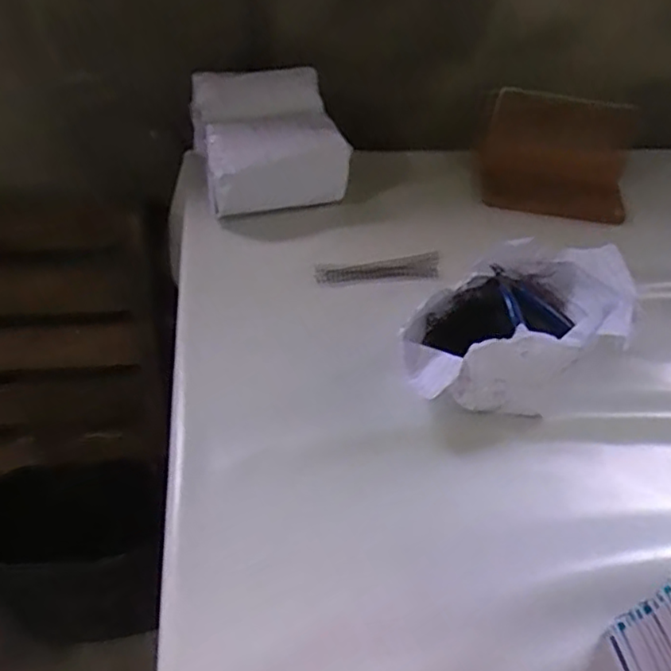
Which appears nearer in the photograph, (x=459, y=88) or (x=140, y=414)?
(x=459, y=88)

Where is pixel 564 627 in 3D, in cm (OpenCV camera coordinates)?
(19.3, 24.6, 52.5)

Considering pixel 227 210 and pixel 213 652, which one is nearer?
pixel 213 652

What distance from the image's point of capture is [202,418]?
0.639 metres

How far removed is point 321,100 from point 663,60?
1.829 ft

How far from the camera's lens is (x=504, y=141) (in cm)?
91.9

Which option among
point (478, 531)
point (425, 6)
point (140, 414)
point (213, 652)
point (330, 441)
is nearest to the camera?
point (213, 652)

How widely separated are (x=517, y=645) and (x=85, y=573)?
747 millimetres

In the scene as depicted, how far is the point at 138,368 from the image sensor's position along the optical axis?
3.875ft

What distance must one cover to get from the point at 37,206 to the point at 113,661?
0.835m

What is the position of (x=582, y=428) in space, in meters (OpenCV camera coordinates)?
(0.260, 0.098, 0.658)

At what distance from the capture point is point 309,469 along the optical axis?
629 millimetres

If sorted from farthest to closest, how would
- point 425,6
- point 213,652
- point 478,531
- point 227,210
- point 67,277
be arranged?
point 67,277 > point 425,6 > point 227,210 > point 478,531 > point 213,652

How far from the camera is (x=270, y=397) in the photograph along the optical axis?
673 millimetres

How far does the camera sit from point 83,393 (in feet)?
3.931

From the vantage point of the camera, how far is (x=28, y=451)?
4.036ft

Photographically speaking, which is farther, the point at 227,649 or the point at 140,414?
the point at 140,414

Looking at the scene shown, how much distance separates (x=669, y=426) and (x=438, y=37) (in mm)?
660

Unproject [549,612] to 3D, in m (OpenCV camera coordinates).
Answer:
(0.183, 0.237, 0.534)

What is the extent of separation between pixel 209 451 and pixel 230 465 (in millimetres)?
27

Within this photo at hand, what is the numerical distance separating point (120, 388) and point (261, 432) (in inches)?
25.41

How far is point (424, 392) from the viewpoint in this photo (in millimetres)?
634

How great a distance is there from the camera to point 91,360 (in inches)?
46.03
